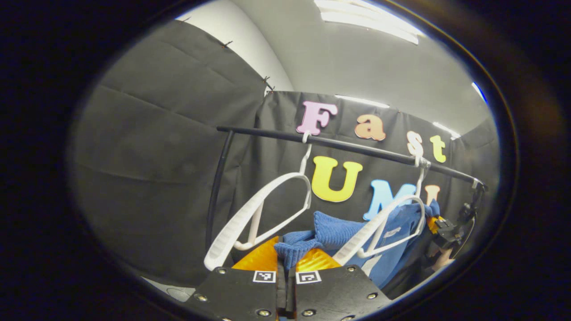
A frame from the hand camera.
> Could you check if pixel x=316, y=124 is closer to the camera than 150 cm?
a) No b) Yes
b
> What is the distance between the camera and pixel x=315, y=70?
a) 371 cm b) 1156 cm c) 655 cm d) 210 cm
d
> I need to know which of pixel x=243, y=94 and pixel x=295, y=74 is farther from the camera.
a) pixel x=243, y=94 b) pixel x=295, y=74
b
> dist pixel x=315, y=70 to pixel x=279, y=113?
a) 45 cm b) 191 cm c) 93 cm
b
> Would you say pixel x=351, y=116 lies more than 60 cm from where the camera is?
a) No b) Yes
b
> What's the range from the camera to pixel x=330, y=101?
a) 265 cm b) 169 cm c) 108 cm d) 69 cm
c
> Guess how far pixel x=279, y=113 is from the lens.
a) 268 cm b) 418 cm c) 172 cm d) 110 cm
d
